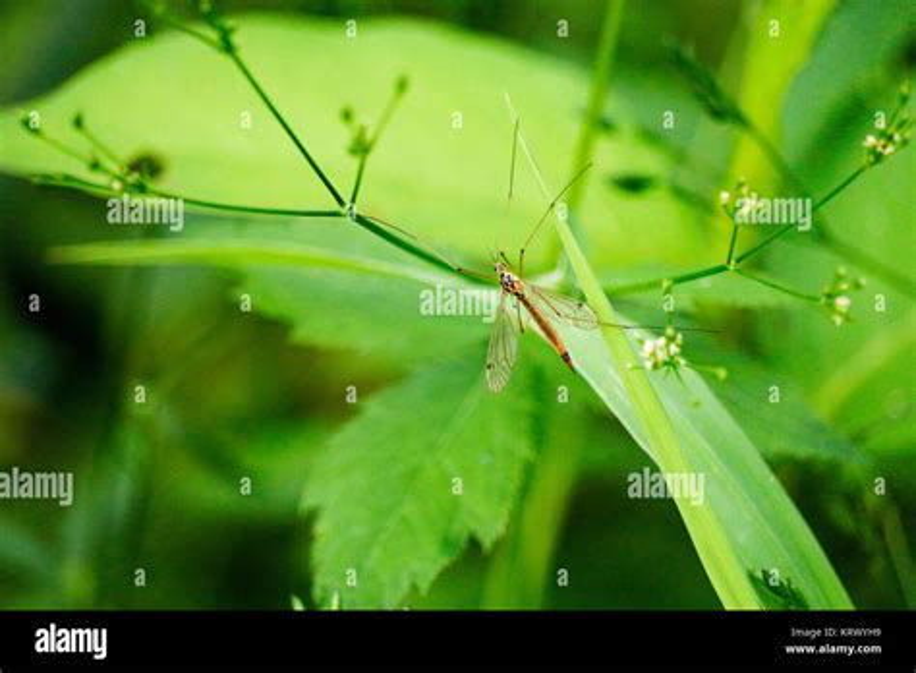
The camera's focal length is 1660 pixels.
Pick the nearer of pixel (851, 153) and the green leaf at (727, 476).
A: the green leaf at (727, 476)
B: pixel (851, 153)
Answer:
A
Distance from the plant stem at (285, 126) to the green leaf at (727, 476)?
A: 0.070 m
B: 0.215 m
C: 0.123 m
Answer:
A
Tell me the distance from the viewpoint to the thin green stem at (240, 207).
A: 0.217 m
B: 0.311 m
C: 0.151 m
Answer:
A
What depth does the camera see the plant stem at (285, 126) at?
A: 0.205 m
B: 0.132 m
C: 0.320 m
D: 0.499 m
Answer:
A
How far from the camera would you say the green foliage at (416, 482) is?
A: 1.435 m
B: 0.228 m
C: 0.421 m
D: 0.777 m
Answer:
B
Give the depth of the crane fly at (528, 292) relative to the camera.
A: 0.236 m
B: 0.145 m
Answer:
A
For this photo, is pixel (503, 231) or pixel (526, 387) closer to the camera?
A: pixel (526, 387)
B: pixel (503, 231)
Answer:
A
